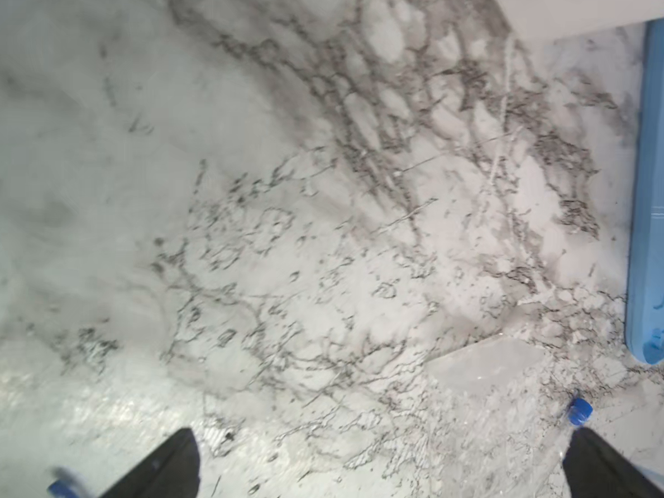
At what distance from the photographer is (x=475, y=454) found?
275mm

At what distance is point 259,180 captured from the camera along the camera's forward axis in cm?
18.0

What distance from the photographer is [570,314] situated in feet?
0.995

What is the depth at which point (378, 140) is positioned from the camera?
202mm

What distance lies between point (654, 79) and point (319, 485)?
1.323ft

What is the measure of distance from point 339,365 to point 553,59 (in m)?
0.247

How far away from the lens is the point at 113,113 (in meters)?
0.154

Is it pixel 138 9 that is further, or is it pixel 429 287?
pixel 429 287

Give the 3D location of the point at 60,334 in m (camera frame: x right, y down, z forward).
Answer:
(-0.102, 0.030, 0.160)

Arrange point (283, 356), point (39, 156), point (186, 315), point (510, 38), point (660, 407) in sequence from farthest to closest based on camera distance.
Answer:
point (660, 407) > point (510, 38) > point (283, 356) > point (186, 315) > point (39, 156)

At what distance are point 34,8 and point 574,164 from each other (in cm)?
32.6

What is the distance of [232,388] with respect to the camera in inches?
7.53

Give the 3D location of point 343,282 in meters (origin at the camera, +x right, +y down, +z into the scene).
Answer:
(0.008, 0.017, 0.207)

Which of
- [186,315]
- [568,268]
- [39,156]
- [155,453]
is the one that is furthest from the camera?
[568,268]

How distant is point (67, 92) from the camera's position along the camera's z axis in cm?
14.8

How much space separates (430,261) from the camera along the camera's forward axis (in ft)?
0.754

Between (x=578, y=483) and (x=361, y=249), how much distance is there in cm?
14.2

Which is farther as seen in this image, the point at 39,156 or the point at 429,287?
the point at 429,287

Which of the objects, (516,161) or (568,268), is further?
(568,268)

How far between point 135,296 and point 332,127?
11.4cm

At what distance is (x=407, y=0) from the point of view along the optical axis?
0.642 ft

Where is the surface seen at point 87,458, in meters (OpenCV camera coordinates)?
(-0.098, 0.080, 0.171)

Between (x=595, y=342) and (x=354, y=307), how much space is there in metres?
0.267
